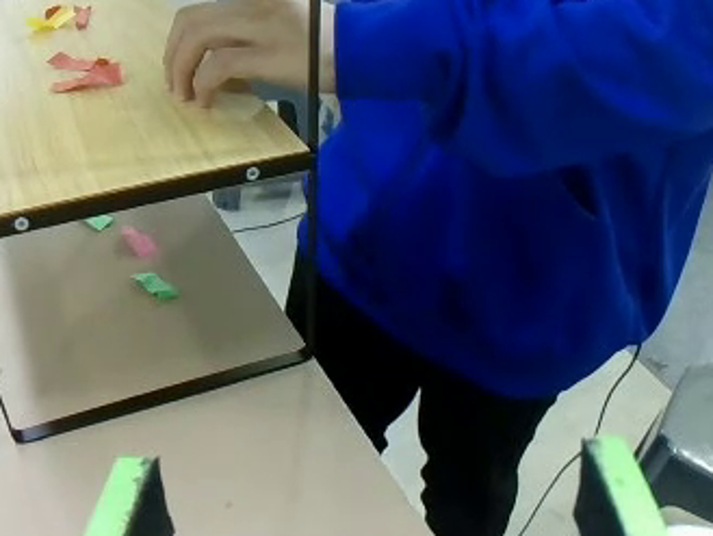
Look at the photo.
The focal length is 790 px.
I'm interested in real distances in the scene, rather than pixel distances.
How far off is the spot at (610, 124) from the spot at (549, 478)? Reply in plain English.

The distance is about 121.8 cm.

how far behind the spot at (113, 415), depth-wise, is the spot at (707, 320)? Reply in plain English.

143.6 cm behind.

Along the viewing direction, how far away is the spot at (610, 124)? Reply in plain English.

About 41.5 cm from the camera.

